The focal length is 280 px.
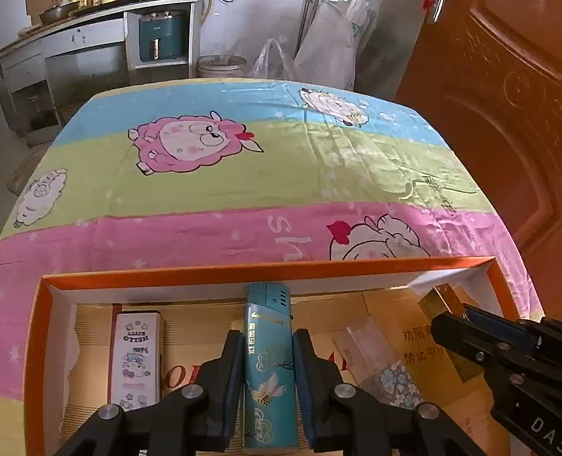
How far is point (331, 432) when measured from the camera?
0.057 meters

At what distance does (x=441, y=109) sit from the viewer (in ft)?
2.069

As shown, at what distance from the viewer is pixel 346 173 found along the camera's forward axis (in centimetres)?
24.5

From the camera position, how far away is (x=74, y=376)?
0.333 ft

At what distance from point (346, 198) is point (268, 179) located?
0.065m

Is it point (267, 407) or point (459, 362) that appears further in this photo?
point (459, 362)

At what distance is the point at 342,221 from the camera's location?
20.4 cm

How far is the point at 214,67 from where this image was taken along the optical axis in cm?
134.4

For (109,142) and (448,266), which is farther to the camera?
(109,142)

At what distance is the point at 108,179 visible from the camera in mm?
200

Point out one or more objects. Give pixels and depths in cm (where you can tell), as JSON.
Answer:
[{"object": "teal lighter", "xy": [270, 371], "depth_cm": 10.4}, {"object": "striped cartoon-sheep cloth", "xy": [254, 168], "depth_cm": 22.9}, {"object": "orange-rimmed box", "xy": [263, 271], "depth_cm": 13.3}, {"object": "orange wooden door", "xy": [534, 101]}, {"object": "Hello Kitty case", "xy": [136, 362], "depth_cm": 10.5}, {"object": "kitchen counter", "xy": [101, 29]}]

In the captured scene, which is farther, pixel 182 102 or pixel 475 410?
pixel 182 102

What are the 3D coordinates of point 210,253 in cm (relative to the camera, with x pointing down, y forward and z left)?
(1.5, 16.9, 4.4)

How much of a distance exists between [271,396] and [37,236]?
20.3cm

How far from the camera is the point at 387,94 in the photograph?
117.5cm

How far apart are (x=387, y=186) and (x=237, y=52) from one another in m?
1.722

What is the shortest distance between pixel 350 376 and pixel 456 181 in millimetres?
285

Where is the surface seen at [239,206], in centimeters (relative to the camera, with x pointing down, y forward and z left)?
(-1.6, 19.8, 3.0)
